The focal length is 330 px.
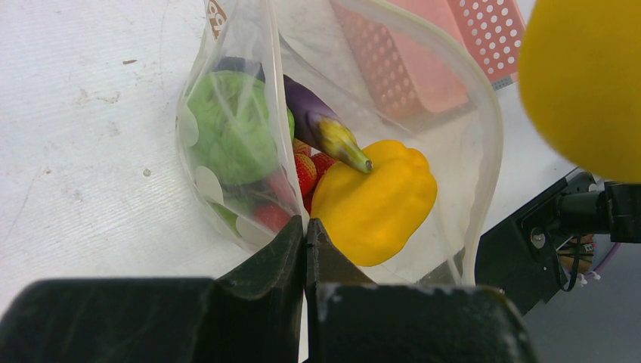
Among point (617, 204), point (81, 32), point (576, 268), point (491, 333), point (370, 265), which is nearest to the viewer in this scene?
point (491, 333)

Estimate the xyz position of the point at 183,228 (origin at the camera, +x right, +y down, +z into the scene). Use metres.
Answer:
(-0.130, 0.040, 0.312)

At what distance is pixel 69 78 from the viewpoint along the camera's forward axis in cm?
29.3

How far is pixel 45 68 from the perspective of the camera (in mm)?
287

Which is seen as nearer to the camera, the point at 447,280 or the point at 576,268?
the point at 447,280

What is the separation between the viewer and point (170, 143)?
1.041ft

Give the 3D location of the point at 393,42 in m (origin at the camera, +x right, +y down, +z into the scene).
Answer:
(0.076, -0.146, 0.332)

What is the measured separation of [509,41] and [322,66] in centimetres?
25.1

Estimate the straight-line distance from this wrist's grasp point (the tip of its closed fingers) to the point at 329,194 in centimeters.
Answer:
8.0

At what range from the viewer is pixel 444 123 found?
447 mm

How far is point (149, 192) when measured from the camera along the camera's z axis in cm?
30.5

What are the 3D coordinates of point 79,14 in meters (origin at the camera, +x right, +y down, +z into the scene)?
(-0.224, -0.160, 0.302)

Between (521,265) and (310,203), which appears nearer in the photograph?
(310,203)

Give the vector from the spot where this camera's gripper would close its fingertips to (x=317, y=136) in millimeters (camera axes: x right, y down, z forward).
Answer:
(4, -49, 66)

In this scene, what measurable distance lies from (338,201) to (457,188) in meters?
0.286

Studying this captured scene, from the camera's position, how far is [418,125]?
1.374 feet

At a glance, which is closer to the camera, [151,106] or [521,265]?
[151,106]

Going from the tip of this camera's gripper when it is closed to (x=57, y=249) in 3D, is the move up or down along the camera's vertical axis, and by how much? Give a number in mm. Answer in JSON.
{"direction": "down", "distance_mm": 37}

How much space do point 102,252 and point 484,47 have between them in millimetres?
517

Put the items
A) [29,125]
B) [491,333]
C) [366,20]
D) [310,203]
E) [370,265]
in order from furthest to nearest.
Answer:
[366,20]
[29,125]
[310,203]
[370,265]
[491,333]

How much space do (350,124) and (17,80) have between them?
0.320 metres

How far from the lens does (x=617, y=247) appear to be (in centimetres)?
55.0

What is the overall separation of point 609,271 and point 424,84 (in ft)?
1.610

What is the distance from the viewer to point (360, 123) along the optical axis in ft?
1.310

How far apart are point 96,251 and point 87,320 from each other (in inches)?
12.22

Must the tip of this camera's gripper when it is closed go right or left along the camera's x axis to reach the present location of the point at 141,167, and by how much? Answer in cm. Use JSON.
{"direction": "left", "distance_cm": 16.1}

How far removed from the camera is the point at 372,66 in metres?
0.382
